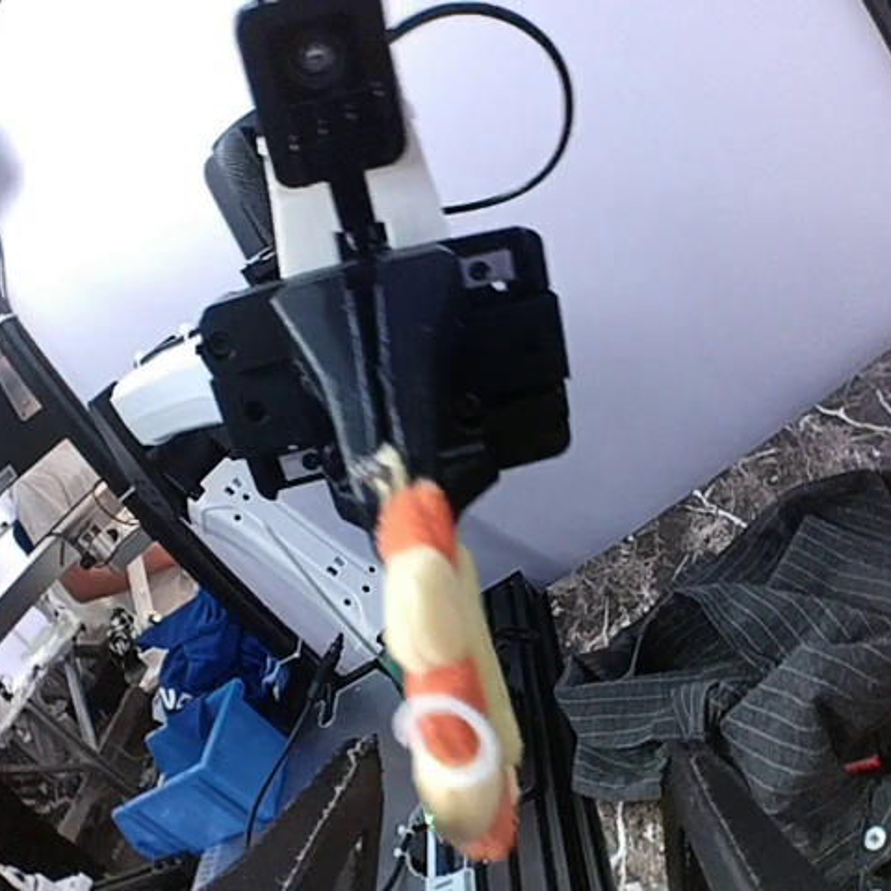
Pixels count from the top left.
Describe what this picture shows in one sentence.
A black robot gripper holds a soft striped object with a white ring on it, with a dark pinstriped cloth on a marbled surface to the right and a cluttered workspace to the left.
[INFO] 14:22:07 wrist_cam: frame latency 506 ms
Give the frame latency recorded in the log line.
506 ms
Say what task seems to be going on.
A robot handling a soft object
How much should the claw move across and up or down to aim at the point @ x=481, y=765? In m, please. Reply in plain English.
The offset is 0.005 m to the left and 0.025 m up.
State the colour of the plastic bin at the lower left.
The plastic bin is blue.
